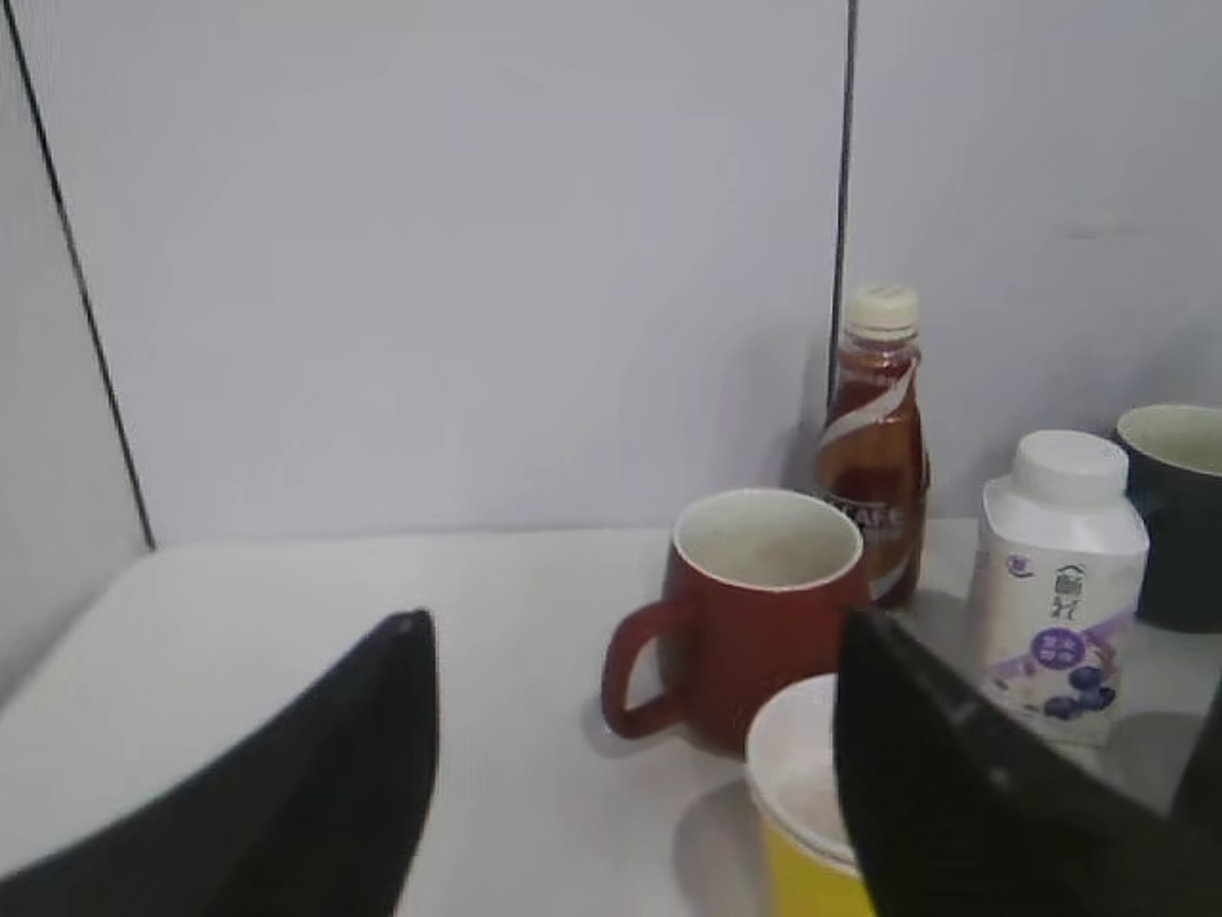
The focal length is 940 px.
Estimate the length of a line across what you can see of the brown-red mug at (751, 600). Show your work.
Physical span ≈ 11.0 cm
Opposite edges: (682, 723), (810, 497)
Span in the image = sqrt((810 - 682)^2 + (723 - 497)^2) = 260 px
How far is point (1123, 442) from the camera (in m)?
0.460
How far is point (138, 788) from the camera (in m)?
0.373
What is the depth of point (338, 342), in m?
0.507
